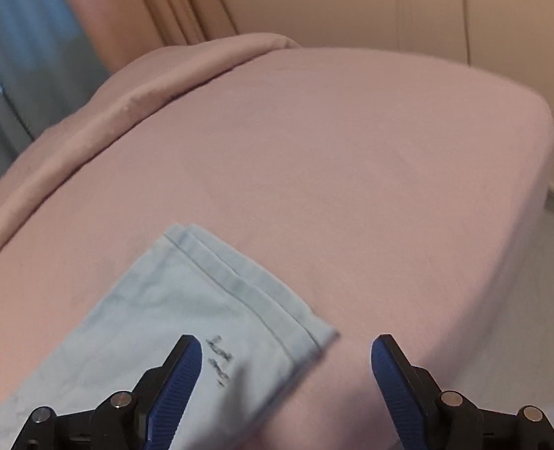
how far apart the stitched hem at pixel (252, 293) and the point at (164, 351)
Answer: About 6.9 cm.
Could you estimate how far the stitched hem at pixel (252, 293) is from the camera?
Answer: About 17.4 cm.
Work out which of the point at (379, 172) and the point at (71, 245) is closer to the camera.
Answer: The point at (379, 172).
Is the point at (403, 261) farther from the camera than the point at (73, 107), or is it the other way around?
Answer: The point at (73, 107).
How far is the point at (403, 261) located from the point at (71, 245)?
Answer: About 37.6 cm.
